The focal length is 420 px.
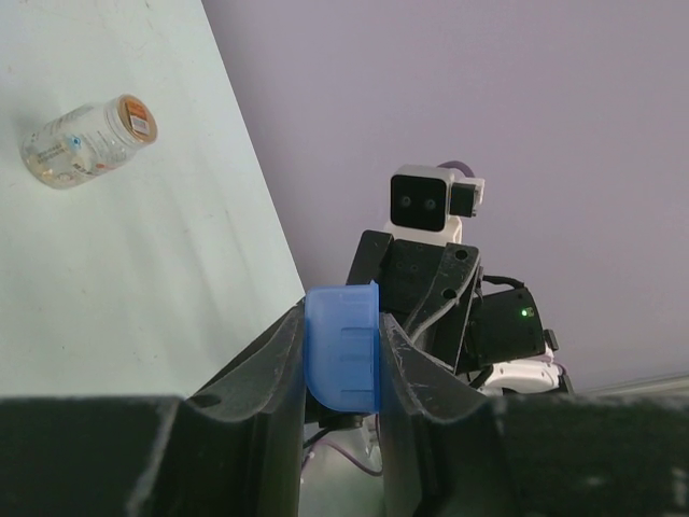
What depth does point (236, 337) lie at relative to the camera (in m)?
0.526

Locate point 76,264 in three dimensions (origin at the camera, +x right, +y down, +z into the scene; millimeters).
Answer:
(-223, 2, 343)

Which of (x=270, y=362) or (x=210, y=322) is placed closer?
(x=270, y=362)

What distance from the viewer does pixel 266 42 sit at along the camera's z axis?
758 millimetres

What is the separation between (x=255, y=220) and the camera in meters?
0.666

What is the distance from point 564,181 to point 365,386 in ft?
2.305

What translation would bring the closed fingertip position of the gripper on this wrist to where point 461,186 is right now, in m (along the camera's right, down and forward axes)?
(0.080, -0.070, 0.141)

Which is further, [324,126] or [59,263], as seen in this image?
[324,126]

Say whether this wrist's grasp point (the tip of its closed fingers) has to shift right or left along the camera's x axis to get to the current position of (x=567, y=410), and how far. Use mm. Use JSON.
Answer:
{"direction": "right", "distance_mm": 19}

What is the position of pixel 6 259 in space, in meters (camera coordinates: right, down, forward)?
(-0.240, -0.002, 0.292)

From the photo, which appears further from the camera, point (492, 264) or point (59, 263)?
point (492, 264)

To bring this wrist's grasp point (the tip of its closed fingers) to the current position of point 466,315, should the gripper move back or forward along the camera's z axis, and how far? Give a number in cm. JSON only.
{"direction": "forward", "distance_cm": 11.0}

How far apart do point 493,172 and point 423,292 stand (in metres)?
0.518

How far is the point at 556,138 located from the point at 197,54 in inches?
23.03

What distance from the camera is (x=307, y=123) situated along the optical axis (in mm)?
772

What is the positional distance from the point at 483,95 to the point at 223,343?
1.855ft

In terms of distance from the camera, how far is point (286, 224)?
822 millimetres

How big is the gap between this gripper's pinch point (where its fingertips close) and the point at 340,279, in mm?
675

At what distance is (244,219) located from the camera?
0.632 metres

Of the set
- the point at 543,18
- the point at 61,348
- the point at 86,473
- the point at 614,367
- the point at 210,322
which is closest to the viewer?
the point at 86,473

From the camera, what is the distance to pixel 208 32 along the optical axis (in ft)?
2.273

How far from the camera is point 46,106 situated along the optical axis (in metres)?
0.359

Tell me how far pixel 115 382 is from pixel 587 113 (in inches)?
29.25

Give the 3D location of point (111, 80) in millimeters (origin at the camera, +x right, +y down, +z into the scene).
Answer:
(-252, -193, 443)

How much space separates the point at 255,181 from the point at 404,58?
1.077 feet

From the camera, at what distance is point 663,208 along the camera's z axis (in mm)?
678

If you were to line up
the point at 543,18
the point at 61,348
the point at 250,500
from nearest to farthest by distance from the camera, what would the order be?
the point at 250,500
the point at 61,348
the point at 543,18
